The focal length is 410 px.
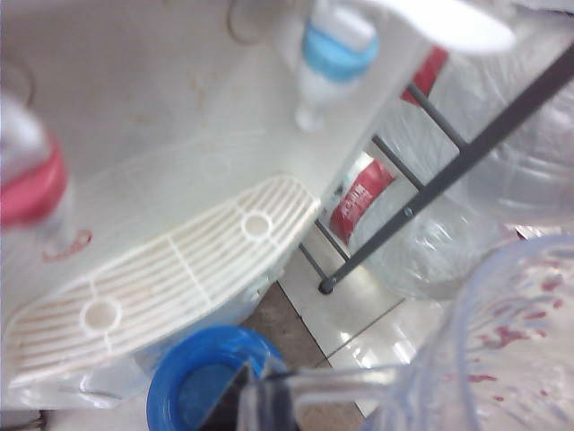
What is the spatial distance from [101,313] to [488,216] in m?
0.459

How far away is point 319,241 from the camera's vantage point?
904 mm

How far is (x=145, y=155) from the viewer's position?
0.645ft

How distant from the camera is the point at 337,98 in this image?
0.483 ft

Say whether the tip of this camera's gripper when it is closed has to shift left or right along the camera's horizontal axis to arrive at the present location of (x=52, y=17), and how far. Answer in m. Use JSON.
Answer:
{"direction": "left", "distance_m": 0.058}

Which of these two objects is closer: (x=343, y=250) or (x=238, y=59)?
(x=238, y=59)

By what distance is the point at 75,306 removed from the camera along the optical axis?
0.839ft

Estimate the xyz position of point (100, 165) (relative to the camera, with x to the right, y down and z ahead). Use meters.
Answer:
(-0.086, -0.023, 0.181)

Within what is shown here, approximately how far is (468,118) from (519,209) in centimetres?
13.0

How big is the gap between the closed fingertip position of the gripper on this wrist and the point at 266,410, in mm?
14

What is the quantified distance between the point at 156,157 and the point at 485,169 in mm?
379

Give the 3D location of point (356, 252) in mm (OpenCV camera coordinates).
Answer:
(104, 61, 686)

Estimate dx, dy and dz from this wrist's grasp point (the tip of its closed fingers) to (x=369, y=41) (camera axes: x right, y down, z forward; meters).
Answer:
(0.032, -0.090, 0.028)

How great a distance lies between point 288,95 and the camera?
0.762ft

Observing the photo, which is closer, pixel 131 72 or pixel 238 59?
pixel 131 72

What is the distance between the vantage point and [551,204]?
46.2 cm

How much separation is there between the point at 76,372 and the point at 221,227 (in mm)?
128

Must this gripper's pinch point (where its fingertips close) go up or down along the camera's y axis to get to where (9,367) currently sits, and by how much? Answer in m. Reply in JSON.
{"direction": "down", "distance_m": 0.048}

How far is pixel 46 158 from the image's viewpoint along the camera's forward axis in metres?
0.089

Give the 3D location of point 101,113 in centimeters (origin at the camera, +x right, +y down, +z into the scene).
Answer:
(-7.3, -3.9, 15.5)

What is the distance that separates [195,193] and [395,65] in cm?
14.4

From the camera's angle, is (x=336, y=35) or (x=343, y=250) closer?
(x=336, y=35)

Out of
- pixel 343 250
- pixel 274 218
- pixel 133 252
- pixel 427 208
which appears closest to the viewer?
pixel 133 252

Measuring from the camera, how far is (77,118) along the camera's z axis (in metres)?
0.149

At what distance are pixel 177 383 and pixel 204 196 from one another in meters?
0.508

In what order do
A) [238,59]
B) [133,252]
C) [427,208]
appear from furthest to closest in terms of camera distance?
[427,208], [133,252], [238,59]

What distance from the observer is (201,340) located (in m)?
0.625
